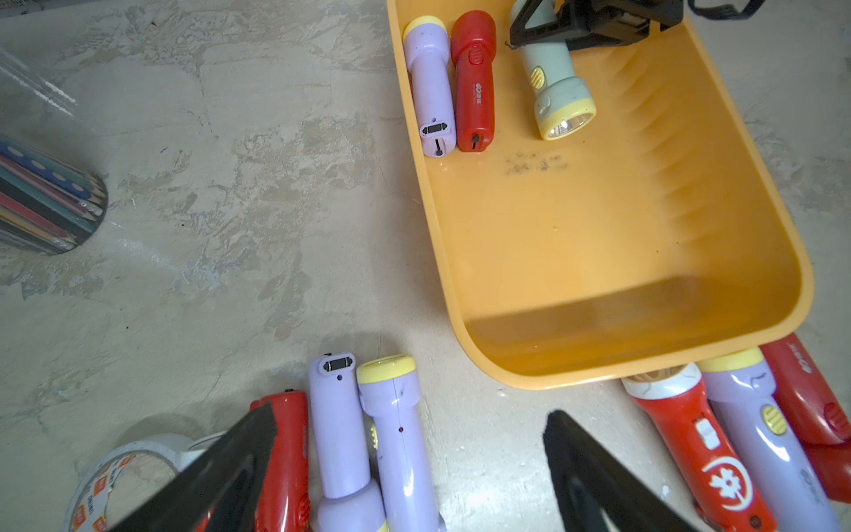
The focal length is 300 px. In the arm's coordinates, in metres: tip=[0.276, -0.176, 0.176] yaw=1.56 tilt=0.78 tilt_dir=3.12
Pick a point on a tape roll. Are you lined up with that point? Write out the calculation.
Tape roll: pixel (115, 475)
Going straight down, the gripper lands at: (413, 391)
Offset right in the picture ≈ -0.223 m
Offset up in the picture ≈ -0.058 m
Picture right, in the arm's axes = (cos(yaw), sin(yaw)) = (cos(1.56), sin(1.56)) = (0.011, 1.000)
Picture up, in the arm's axes = (-sin(yaw), cos(yaw)) = (-1.000, 0.011)
Move = offset right × picture right + offset up × picture up = -0.223 × (0.011, 1.000) + (-0.058) × (-1.000, 0.011) = (0.056, -0.224) m
Target = tip + move = (0.276, -0.176) + (0.056, -0.224) = (0.332, -0.400) m
Length of the move = √(0.056² + (-0.224)²) = 0.231 m
Lined up (within 0.02 m)? 0.231 ≥ 0.02, so no
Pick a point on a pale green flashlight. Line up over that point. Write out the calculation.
Pale green flashlight: pixel (549, 87)
Going straight down, the gripper lands at: (413, 391)
Offset right in the picture ≈ 0.122 m
Offset up in the picture ≈ 0.234 m
Picture right, in the arm's axes = (cos(yaw), sin(yaw)) = (cos(1.56), sin(1.56)) = (0.011, 1.000)
Picture up, in the arm's axes = (-sin(yaw), cos(yaw)) = (-1.000, 0.011)
Move = offset right × picture right + offset up × picture up = 0.122 × (0.011, 1.000) + 0.234 × (-1.000, 0.011) = (-0.233, 0.125) m
Target = tip + move = (0.276, -0.176) + (-0.233, 0.125) = (0.043, -0.051) m
Length of the move = √((-0.233)² + 0.125²) = 0.264 m
Already lined up (within 0.02 m)? 0.264 ≥ 0.02, so no
